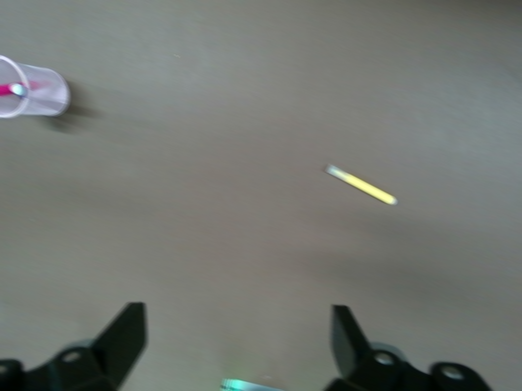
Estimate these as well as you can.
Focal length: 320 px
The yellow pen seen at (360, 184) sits forty-four centimetres from the gripper's fingertips.
